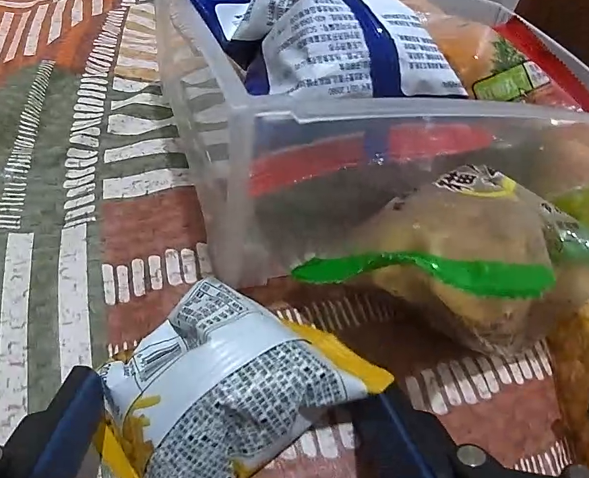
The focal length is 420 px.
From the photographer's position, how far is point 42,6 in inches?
14.49

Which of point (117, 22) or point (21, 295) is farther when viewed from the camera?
point (117, 22)

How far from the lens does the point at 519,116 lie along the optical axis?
0.119 meters

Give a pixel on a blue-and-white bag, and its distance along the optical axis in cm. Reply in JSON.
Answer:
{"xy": [334, 38], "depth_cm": 10.9}

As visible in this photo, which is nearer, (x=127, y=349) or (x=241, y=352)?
(x=241, y=352)

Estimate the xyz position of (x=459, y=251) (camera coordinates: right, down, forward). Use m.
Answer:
(0.043, 0.003, 0.101)

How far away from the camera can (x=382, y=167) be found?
4.56 inches

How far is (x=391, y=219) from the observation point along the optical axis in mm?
117

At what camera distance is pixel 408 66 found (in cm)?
11.8

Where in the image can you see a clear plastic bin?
(300, 165)

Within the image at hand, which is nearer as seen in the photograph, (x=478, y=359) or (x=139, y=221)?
(x=478, y=359)

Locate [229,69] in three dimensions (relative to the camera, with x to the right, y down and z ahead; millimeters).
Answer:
(-15, -42, 95)

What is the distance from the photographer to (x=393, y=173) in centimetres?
12.0

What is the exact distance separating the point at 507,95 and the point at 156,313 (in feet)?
0.527

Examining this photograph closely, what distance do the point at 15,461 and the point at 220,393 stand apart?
49 mm

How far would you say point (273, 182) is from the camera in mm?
106

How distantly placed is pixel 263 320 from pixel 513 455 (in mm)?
96

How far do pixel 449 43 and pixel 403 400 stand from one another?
14.4 cm

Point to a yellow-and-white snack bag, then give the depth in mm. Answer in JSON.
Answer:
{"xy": [226, 401], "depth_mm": 89}

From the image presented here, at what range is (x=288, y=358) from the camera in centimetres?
9.7
